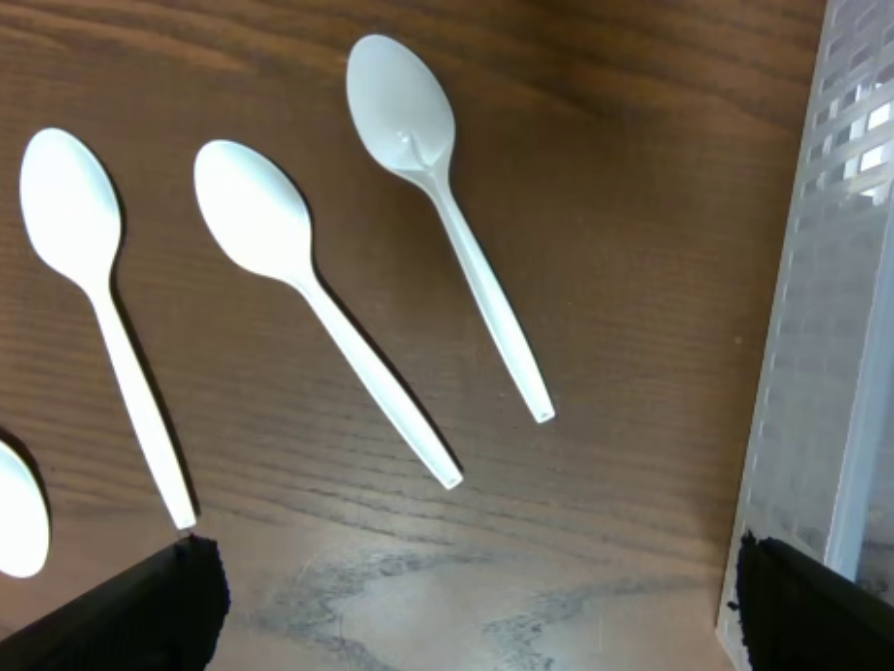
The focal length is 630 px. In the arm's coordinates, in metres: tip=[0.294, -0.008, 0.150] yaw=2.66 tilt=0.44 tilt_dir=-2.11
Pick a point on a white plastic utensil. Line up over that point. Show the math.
White plastic utensil: at (70, 210)
Going straight down, the gripper lands at: (460, 427)
Gap right in the picture ≈ -0.155 m
Gap up in the picture ≈ 0.086 m
Picture right, in the arm's axes = (cos(yaw), sin(yaw)) = (cos(2.66), sin(2.66)) = (-0.886, 0.463)
Picture up, in the arm's axes = (-sin(yaw), cos(yaw)) = (-0.463, -0.886)
Move = gap right · picture right + gap up · picture up = -0.155 · (-0.886, 0.463) + 0.086 · (-0.463, -0.886) = (0.098, -0.148) m
Target = tip + move = (0.294, -0.008) + (0.098, -0.148) = (0.392, -0.156) m
Length of the move = √(0.098² + (-0.148)²) = 0.178 m
Lined up before the move (within 0.02 m)? 0.178 ≥ 0.02, so no
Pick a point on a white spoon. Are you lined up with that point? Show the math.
White spoon: at (251, 204)
Going straight down, the gripper lands at: (460, 427)
Gap right in the picture ≈ -0.083 m
Gap up in the picture ≈ 0.088 m
Picture right, in the arm's axes = (cos(yaw), sin(yaw)) = (cos(2.66), sin(2.66)) = (-0.886, 0.463)
Picture up, in the arm's axes = (-sin(yaw), cos(yaw)) = (-0.463, -0.886)
Move = gap right · picture right + gap up · picture up = -0.083 · (-0.886, 0.463) + 0.088 · (-0.463, -0.886) = (0.033, -0.116) m
Target = tip + move = (0.294, -0.008) + (0.033, -0.116) = (0.327, -0.124) m
Length of the move = √(0.033² + (-0.116)²) = 0.121 m
Lined up (within 0.02 m)? 0.121 ≥ 0.02, so no
